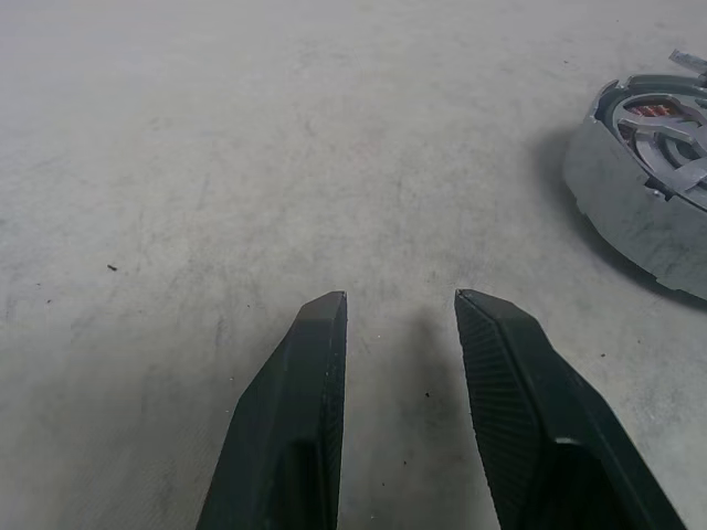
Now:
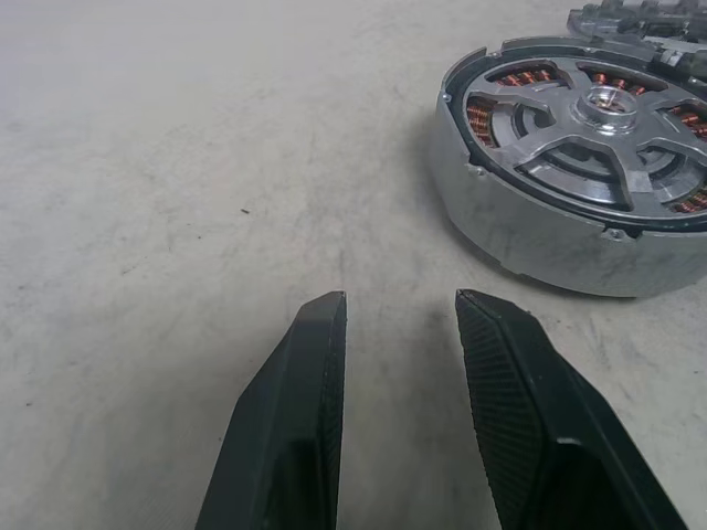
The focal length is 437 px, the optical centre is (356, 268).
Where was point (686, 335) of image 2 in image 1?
hidden
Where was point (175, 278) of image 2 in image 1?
[9, 354]
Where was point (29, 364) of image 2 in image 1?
out of view
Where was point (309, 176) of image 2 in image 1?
[196, 225]
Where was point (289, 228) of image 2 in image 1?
[164, 288]
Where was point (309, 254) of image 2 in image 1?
[182, 322]
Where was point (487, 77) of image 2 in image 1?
moved
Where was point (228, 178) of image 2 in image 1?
[99, 226]
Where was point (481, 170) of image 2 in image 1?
moved
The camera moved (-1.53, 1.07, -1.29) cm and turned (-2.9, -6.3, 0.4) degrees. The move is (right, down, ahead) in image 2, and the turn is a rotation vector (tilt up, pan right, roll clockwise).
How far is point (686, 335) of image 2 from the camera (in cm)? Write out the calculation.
Same point in image 1: hidden, so can't triangulate
Estimated depth ≈ 9.5 cm
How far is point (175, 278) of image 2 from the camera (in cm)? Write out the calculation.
Same point in image 1: (9, 354)
Lens distortion: too large to triangulate
Estimated depth ≈ 10.7 cm
